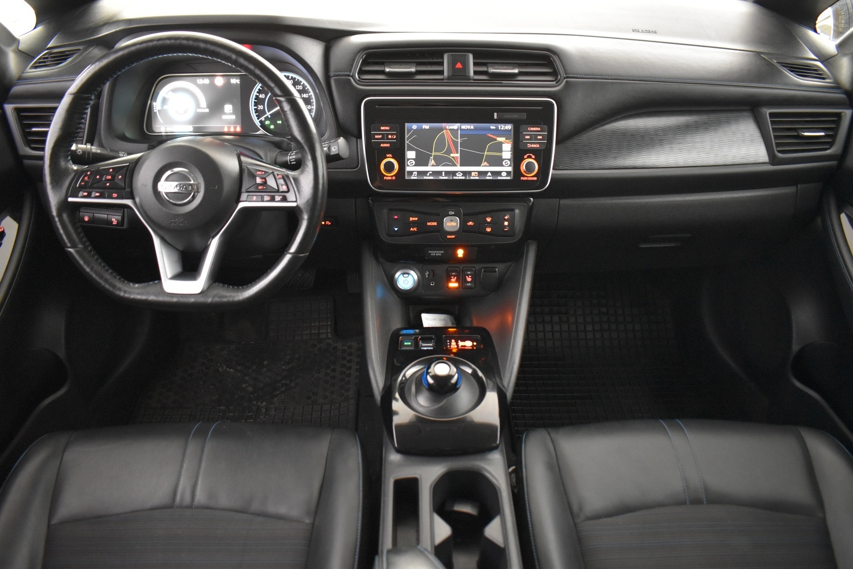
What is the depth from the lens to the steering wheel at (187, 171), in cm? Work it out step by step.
Edges: (44, 169), (326, 169)
Actual size across the view ≈ 38.1 cm
Size in the image = 326 - 44 = 282 px
Focal length ≈ 640 px
Distance = focal length × actual size / size in the image = 640 × 38.1 / 282 = 86.5 cm
